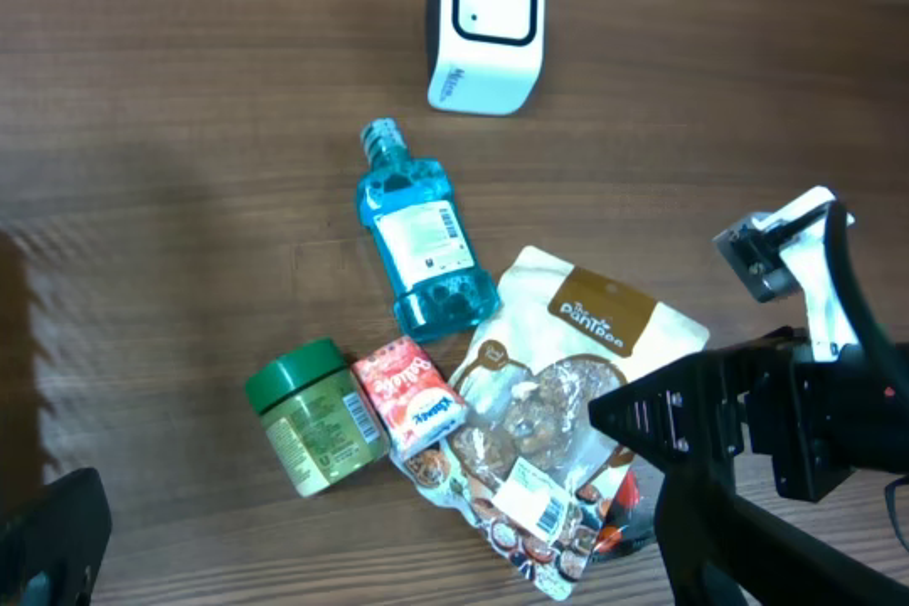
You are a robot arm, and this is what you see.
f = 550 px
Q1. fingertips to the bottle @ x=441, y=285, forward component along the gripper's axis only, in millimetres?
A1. 293 mm

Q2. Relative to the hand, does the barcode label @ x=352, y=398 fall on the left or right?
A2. Left

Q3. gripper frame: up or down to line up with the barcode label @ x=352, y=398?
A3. Down

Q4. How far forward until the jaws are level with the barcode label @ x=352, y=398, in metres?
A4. 0.208 m

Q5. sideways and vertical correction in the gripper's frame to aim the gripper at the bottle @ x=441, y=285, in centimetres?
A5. 4.0 cm to the right / 9.1 cm down

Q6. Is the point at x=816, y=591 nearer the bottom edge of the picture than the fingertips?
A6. Yes

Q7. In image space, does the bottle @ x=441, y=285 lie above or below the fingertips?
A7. Above

